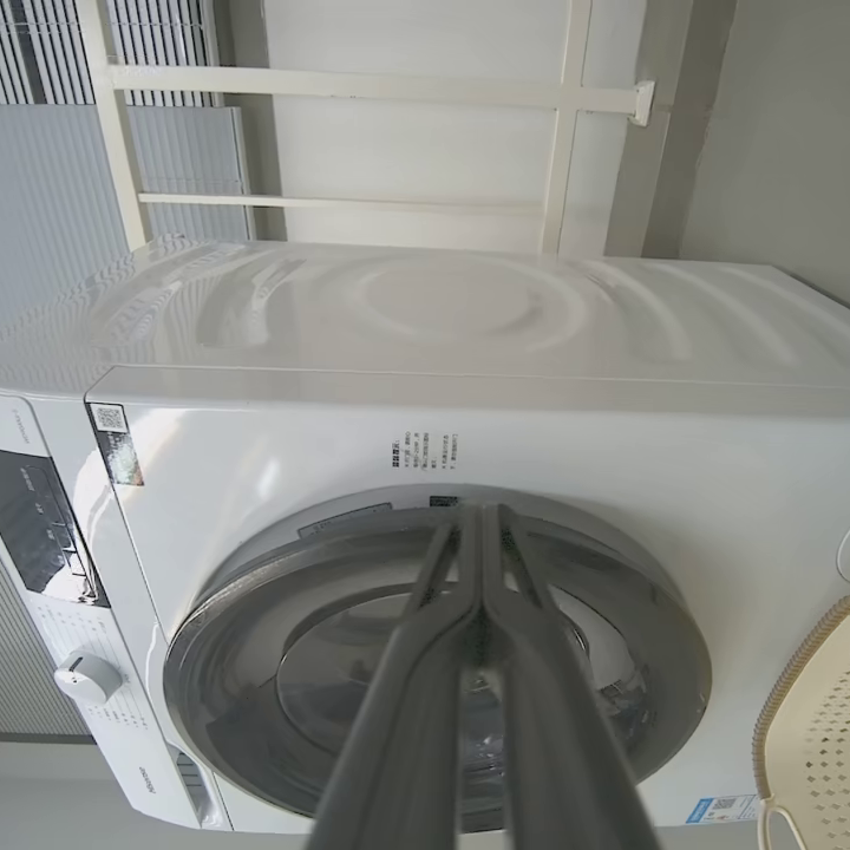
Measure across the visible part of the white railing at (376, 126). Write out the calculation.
Physical size ≈ 79.1 cm
Endpoints: (102, 126), (575, 126)
Size in the image = 575 - 102 = 473 px
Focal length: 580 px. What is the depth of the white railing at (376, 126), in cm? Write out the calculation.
Depth = focal length × physical size / size in the image = 580 × 79.1 / 473 = 97.0 cm
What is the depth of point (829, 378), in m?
0.44
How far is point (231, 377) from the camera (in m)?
0.40
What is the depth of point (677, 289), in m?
0.61
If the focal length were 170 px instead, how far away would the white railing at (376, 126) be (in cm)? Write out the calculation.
Depth = focal length × physical size / size in the image = 170 × 79.1 / 473 = 28.4 cm
